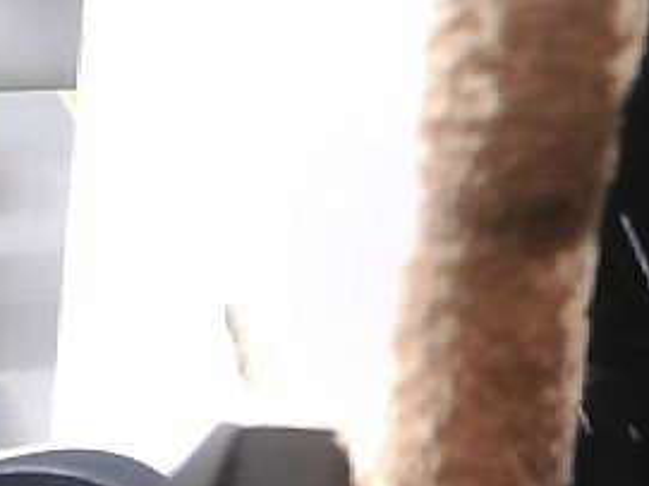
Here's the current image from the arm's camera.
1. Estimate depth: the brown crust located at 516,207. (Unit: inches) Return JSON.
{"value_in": 3.2}
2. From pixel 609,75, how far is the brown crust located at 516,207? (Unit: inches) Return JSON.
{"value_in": 0.4}
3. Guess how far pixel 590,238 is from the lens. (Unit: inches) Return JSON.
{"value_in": 3.4}
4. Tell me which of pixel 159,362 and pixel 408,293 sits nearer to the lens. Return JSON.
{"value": "pixel 408,293"}
